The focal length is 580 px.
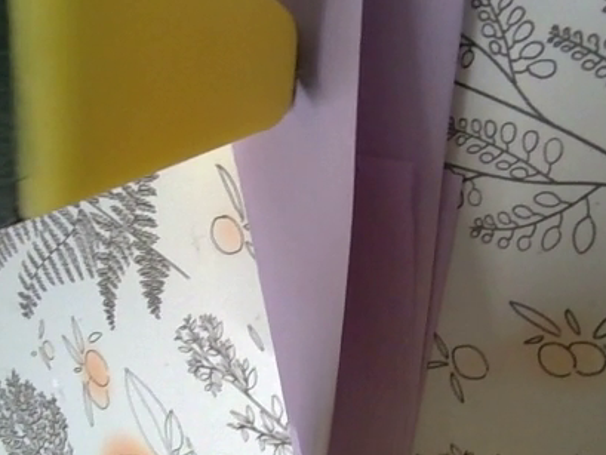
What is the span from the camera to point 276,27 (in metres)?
0.078

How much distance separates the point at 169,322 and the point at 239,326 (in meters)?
0.022

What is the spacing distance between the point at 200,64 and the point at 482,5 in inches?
1.54

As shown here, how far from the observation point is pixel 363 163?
3.66 inches

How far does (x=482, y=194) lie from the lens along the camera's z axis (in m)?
0.085

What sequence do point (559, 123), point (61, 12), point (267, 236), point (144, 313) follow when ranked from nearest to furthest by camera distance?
point (61, 12) < point (559, 123) < point (267, 236) < point (144, 313)

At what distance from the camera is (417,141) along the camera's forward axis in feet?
0.288

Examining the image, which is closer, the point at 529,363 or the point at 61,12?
the point at 61,12

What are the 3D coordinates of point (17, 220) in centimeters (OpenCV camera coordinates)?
(-3.0, -0.1, 5.9)

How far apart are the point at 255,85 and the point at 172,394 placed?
8.6 cm

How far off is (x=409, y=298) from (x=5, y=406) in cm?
16.8

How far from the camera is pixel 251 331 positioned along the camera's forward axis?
0.117 m

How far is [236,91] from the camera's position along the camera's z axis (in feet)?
0.247

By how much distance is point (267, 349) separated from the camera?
115mm

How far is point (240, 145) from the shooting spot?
10.6 cm

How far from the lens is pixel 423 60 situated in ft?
0.279

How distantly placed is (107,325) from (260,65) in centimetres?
9.5

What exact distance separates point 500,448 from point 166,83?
72 millimetres

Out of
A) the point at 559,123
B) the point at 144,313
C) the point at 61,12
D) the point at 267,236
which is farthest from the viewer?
the point at 144,313

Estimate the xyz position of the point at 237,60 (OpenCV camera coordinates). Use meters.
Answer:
(-0.008, -0.021, 0.074)

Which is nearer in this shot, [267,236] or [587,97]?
[587,97]

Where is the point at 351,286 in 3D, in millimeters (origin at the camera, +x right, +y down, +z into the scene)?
(8, 10, 97)

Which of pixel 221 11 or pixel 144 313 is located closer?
pixel 221 11
